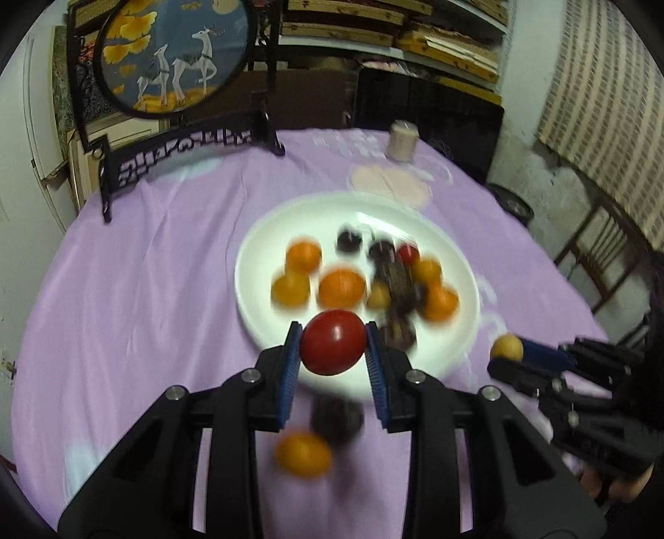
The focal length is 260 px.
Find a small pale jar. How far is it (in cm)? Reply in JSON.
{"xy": [401, 140], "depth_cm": 49.7}
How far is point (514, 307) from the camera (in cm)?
27.2
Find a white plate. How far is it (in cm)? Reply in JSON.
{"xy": [265, 257], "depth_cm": 26.4}
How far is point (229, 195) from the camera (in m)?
0.371
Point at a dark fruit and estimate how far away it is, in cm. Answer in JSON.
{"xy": [337, 419], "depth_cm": 15.5}
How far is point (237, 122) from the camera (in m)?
0.449
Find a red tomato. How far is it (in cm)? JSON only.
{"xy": [333, 341], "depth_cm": 10.2}
